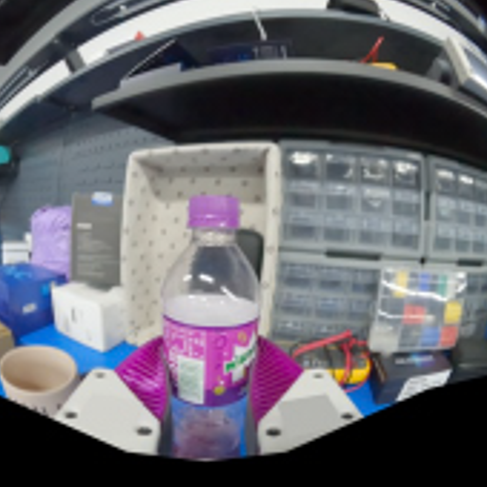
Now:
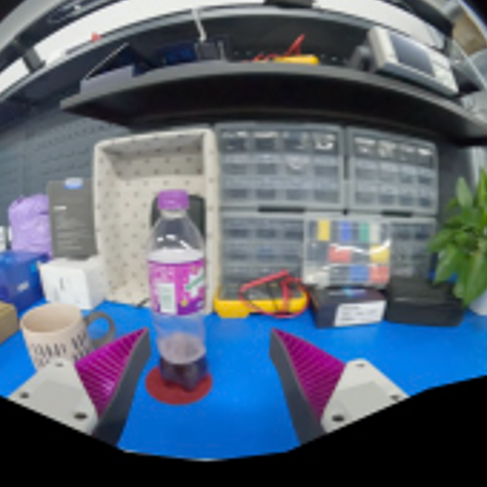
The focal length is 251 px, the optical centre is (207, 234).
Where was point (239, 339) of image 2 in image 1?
hidden
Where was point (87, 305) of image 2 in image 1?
[100, 345]
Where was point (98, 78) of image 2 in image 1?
[141, 76]
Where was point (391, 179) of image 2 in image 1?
[467, 221]
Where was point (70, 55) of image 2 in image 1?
[112, 55]
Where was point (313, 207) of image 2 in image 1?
[389, 254]
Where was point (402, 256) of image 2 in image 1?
[468, 312]
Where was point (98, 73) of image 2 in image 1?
[141, 70]
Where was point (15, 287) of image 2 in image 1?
[20, 308]
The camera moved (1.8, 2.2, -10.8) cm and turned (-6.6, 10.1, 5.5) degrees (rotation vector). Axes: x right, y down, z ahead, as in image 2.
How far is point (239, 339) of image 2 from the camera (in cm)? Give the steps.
Match in image 1: hidden, so can't triangulate
Estimated depth ≈ 38.5 cm
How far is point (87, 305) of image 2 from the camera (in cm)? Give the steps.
Match in image 1: (100, 345)
Lens distortion: too large to triangulate
Estimated depth ≈ 47.2 cm
